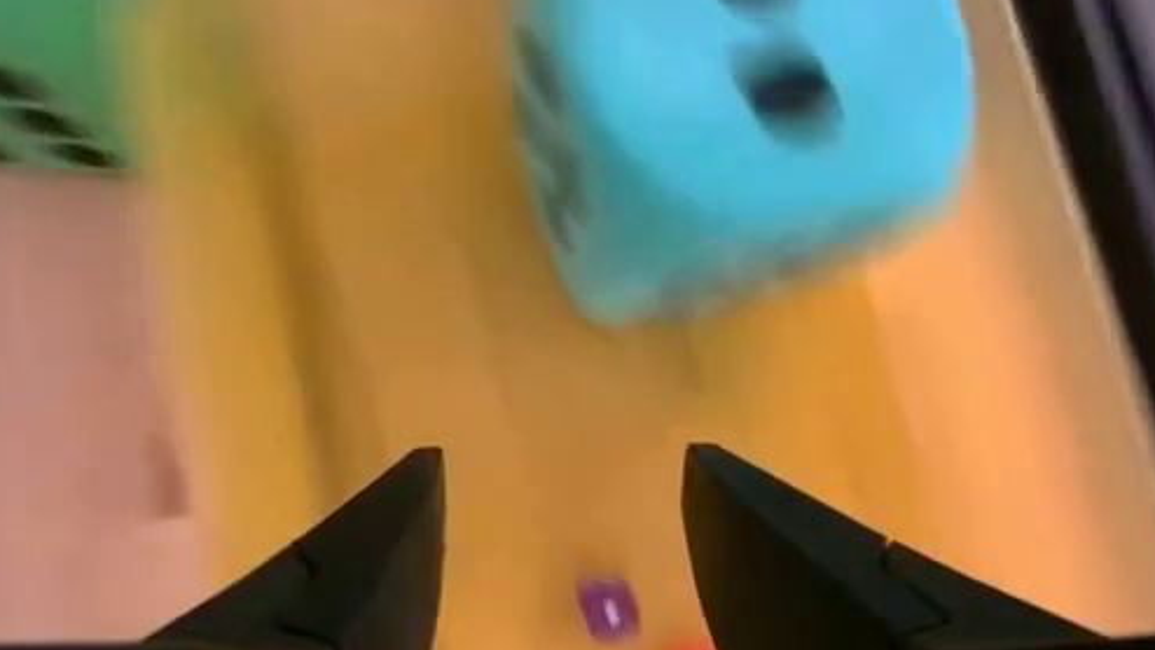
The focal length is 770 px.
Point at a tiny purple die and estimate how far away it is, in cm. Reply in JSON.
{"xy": [609, 602], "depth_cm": 20.6}
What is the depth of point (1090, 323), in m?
0.229
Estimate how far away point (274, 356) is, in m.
0.216
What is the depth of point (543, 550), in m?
0.213
